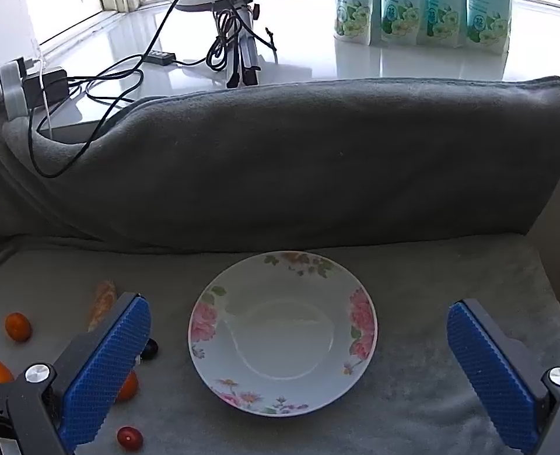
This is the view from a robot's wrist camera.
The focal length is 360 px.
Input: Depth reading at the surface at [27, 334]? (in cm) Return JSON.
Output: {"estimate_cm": 36.5}
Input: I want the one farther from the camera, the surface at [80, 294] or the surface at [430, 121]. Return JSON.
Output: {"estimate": "surface at [80, 294]"}
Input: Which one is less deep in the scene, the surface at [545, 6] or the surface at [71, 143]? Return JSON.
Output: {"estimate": "surface at [71, 143]"}
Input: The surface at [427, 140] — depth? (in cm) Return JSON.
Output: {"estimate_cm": 31.3}
